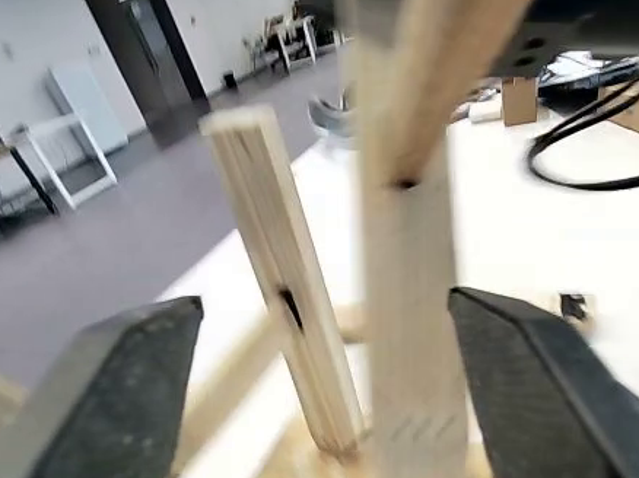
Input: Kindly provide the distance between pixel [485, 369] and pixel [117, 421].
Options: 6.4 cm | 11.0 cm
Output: 6.4 cm
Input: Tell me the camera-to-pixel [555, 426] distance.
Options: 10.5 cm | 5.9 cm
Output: 5.9 cm
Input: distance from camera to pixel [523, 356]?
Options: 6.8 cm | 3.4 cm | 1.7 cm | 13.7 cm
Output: 6.8 cm
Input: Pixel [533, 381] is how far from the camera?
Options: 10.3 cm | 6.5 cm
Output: 6.5 cm
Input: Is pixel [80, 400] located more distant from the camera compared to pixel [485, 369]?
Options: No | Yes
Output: No
